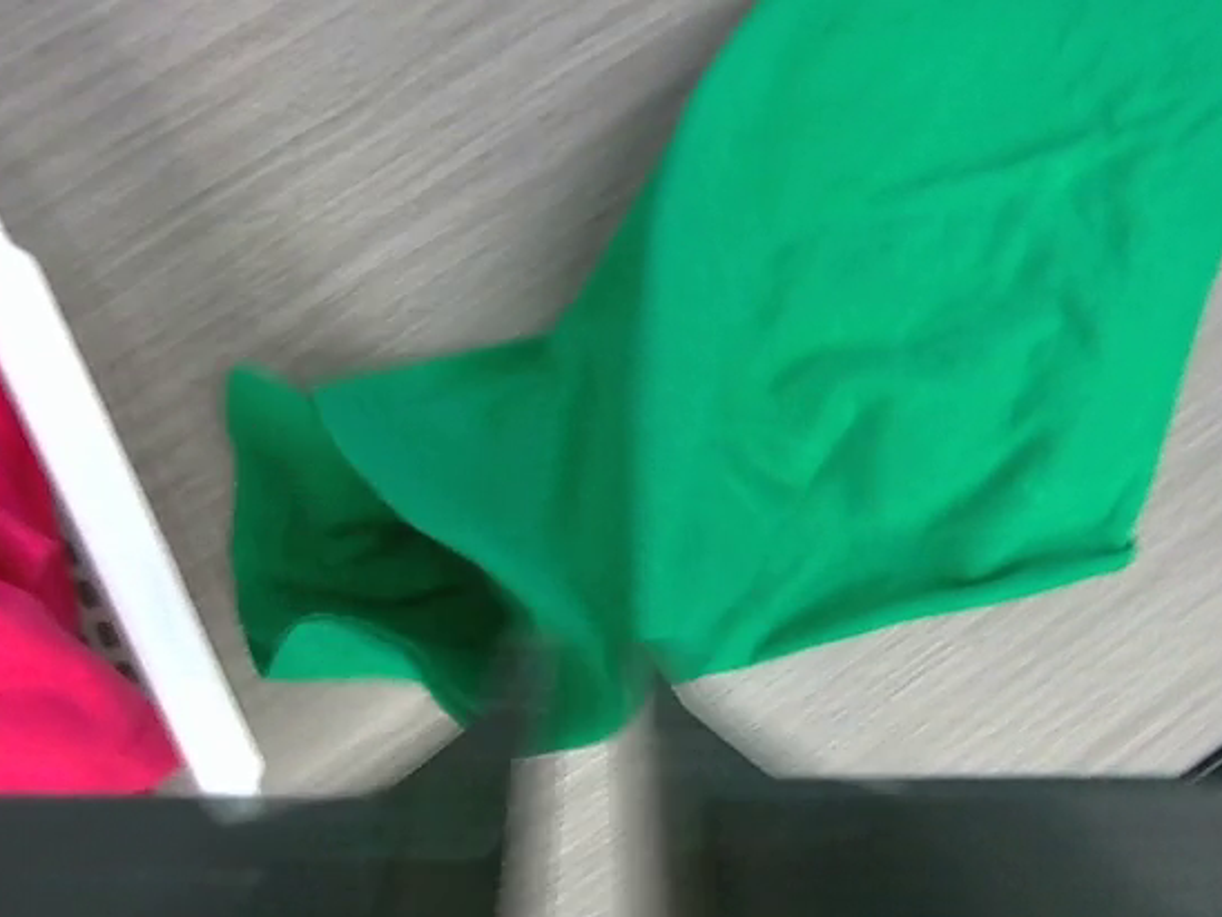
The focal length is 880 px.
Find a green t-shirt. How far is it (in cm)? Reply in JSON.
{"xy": [899, 380], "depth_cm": 33.1}
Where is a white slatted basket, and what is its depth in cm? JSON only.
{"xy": [97, 558], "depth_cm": 20.8}
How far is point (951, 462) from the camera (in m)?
0.340
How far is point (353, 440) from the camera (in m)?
0.300
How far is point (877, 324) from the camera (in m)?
0.329
